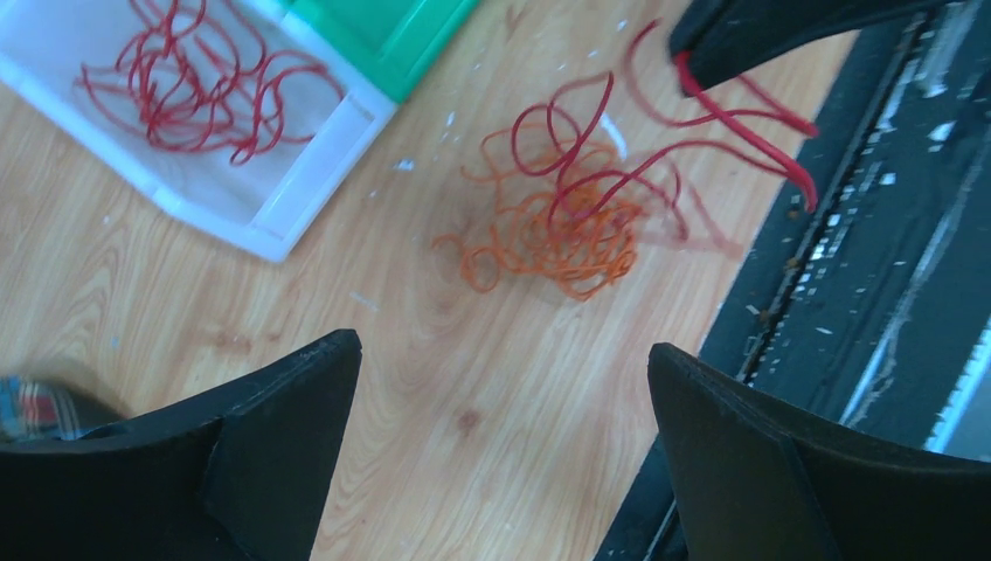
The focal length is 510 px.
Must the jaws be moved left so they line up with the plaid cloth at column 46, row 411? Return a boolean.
true
